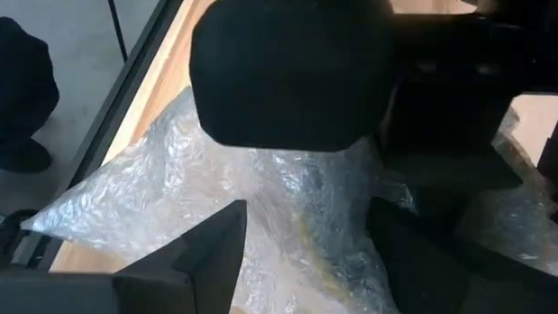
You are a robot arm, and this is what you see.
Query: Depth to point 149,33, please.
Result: Looks like 25 centimetres.
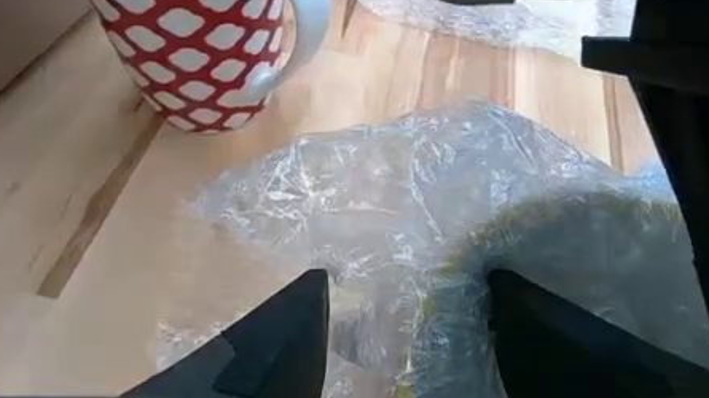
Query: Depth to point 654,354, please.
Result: Looks like 7 centimetres.
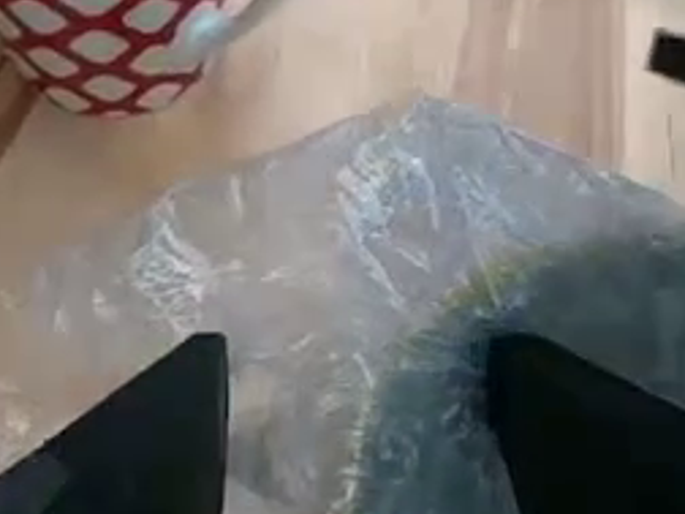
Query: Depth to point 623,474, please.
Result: Looks like 8 centimetres.
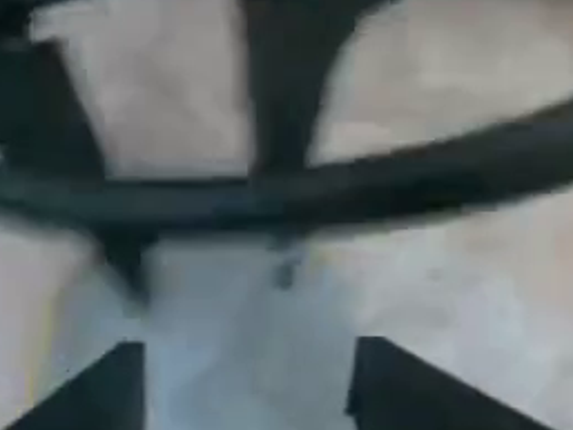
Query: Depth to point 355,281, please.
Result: Looks like 32 centimetres.
